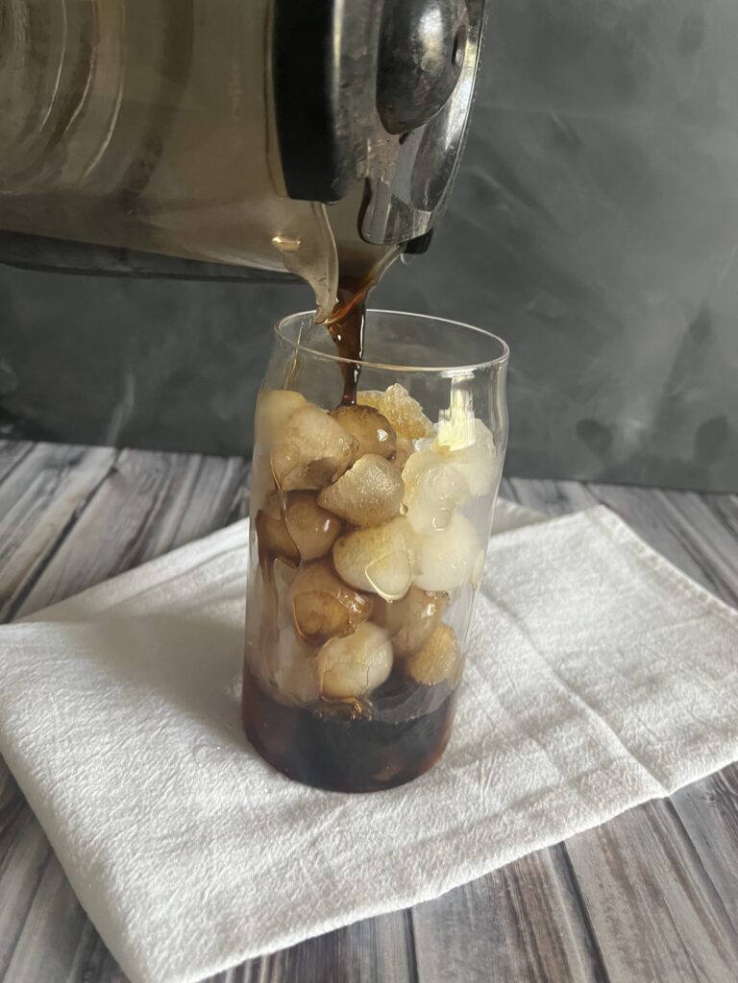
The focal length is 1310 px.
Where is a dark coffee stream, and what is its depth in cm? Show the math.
Pixel: (350, 330)
Edges: (347, 405), (352, 276)
Size in the image = sqrt((352 - 347)**2 + (405 - 276)**2) = 129 px
Actual size ~ 3.6 cm
Depth = focal length * actual size / size in the image = 1310 * 3.6 / 129 = 36.6 cm
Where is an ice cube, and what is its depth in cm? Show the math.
Pixel: (311, 450)
Edges: (277, 483), (339, 424)
Size in the image = sqrt((339 - 277)**2 + (483 - 424)**2) = 86 px
Actual size ~ 2.3 cm
Depth = focal length * actual size / size in the image = 1310 * 2.3 / 86 = 35.0 cm
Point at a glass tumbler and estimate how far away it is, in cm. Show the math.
Pixel: (368, 542)
Edges: (332, 786), (400, 315)
Size in the image = sqrt((400 - 332)**2 + (786 - 315)**2) = 476 px
Actual size ~ 13.5 cm
Depth = focal length * actual size / size in the image = 1310 * 13.5 / 476 = 37.2 cm
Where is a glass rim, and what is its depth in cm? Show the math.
Pixel: (392, 367)
Edges: (276, 333), (507, 353)
Size in the image = sqrt((507 - 276)**2 + (353 - 333)**2) = 232 px
Actual size ~ 6.5 cm
Depth = focal length * actual size / size in the image = 1310 * 6.5 / 232 = 36.7 cm
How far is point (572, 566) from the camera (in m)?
0.523
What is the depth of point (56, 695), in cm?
39.7
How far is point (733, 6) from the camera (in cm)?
52.9
